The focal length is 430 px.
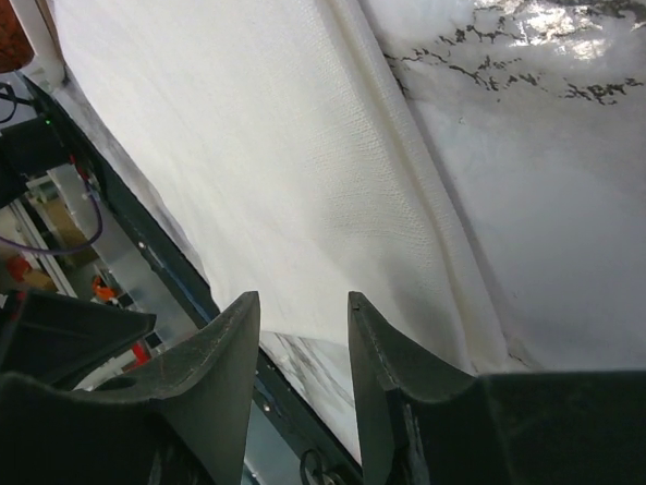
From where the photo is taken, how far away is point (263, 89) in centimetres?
16.3

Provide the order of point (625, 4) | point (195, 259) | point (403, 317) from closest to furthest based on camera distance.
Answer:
point (625, 4) → point (403, 317) → point (195, 259)

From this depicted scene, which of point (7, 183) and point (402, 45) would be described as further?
point (7, 183)

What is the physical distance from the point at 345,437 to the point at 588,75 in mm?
277

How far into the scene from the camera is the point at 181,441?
6.5cm

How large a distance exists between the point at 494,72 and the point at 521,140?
1.6cm

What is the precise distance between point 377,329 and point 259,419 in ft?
1.47

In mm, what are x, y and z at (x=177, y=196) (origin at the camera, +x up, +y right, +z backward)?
(33, -107, -313)

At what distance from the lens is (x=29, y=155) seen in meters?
0.50

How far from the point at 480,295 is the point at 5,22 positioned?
43.8 centimetres

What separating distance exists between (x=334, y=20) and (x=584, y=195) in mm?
80

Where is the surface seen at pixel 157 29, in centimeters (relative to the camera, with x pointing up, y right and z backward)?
(10.4, -8.1, -20.8)

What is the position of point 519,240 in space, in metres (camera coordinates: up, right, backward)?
(0.001, 0.051, -0.112)

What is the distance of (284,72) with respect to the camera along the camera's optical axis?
0.15 meters

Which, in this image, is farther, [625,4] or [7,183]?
[7,183]

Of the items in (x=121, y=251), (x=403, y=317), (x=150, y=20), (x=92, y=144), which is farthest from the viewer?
(x=121, y=251)

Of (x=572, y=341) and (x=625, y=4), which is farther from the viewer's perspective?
(x=572, y=341)

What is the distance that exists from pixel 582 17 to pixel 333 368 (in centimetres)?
21.4

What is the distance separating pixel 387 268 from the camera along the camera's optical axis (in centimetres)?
16.0

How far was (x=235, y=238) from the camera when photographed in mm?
263

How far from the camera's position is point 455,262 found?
5.18 inches

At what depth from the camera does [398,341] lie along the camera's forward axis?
0.10 meters

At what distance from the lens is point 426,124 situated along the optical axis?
11.7 centimetres
